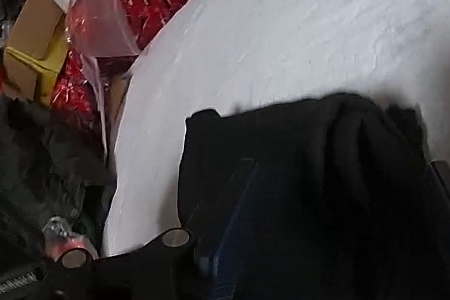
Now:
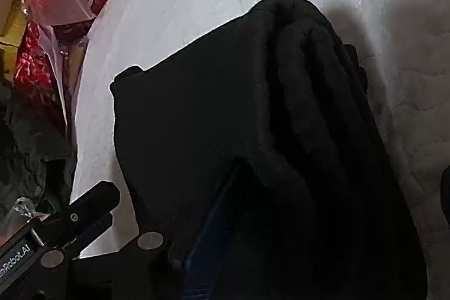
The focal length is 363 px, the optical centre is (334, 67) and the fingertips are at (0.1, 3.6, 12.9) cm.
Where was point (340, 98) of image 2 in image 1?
[391, 153]
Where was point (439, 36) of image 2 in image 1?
out of view
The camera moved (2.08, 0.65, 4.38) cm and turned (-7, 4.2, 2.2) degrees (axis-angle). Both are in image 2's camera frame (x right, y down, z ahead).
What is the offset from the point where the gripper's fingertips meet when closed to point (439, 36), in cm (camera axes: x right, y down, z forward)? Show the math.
Match in image 1: out of view, so can't triangulate
Depth: about 13.3 cm
Right of the camera: about 4.0 cm
Down from the camera: about -1.2 cm
Offset = (right, down, depth) - fingertips = (4.0, -1.2, 13.3) - (0.1, 3.6, 12.9) = (3.9, -4.8, 0.4) cm
Would the fingertips close on that exact spot? no
